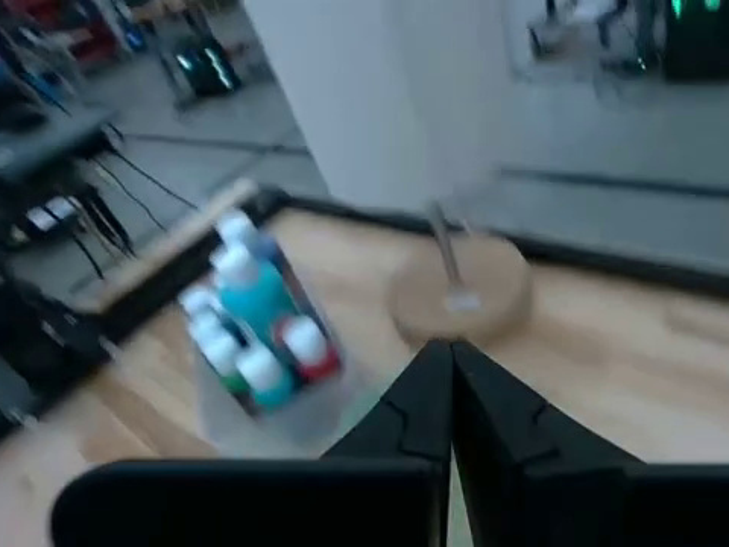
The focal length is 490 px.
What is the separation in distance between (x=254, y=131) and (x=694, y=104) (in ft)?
8.933

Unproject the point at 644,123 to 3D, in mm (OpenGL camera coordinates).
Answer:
(1318, 705, -2212)

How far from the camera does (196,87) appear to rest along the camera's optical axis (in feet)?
14.789

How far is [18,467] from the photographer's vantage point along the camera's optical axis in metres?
0.530

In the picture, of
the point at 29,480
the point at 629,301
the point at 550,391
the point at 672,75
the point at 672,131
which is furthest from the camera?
the point at 672,75

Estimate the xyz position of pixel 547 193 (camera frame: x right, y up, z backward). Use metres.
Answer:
(0.790, 0.344, -2.071)

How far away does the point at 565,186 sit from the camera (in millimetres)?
2076

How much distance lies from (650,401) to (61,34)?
5.189 metres

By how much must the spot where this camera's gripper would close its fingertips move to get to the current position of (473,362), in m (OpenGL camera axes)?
(0.000, 0.003, 0.019)

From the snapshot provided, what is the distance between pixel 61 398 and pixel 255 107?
12.378 feet

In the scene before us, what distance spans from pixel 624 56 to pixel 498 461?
3.342 m

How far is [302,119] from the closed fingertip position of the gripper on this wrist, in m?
0.266

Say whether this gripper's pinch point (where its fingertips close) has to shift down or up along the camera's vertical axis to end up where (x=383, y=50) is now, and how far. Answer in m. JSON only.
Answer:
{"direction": "up", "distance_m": 0.143}

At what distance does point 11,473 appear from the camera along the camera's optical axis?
1.725 ft

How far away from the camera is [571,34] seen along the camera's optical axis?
3232 millimetres

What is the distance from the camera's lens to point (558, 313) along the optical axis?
1.440 feet

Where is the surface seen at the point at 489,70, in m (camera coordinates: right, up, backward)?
(0.080, 0.129, -0.307)

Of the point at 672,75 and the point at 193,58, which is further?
the point at 193,58

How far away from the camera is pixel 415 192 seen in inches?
13.22

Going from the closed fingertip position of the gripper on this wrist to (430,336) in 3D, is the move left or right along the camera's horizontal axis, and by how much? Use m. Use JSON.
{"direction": "right", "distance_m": 0.040}

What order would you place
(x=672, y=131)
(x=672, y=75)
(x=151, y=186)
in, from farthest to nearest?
(x=151, y=186)
(x=672, y=75)
(x=672, y=131)

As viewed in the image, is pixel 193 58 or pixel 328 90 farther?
pixel 193 58

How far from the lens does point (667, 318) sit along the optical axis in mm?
394

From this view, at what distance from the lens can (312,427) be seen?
43.9cm

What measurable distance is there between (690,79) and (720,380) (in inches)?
105.77

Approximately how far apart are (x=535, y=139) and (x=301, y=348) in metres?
2.365

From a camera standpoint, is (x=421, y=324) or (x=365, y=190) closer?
(x=365, y=190)
